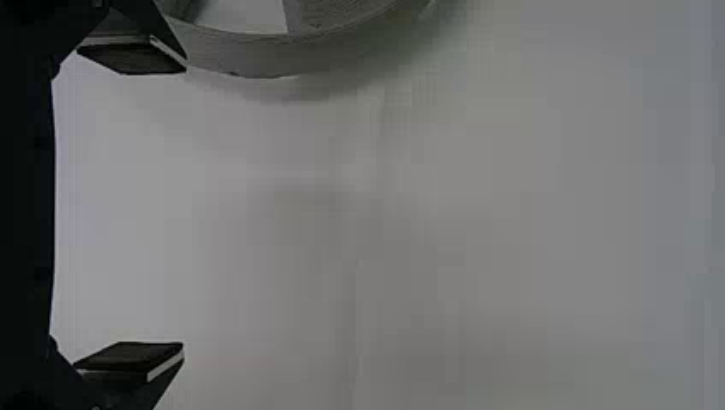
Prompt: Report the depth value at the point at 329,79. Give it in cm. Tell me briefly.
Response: Looks like 26.9 centimetres.

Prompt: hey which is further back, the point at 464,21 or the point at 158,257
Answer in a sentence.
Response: My answer is the point at 464,21.

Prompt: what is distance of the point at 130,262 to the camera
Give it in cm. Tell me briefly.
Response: Around 23.9 centimetres.

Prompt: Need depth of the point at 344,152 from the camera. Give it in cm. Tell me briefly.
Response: 26.7 centimetres or so.

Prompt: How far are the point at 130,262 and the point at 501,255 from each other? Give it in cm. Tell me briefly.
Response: 25.9 centimetres or so.

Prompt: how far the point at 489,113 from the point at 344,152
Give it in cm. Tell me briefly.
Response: Approximately 11.8 centimetres.

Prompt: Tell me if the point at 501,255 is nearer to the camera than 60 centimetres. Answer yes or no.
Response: yes

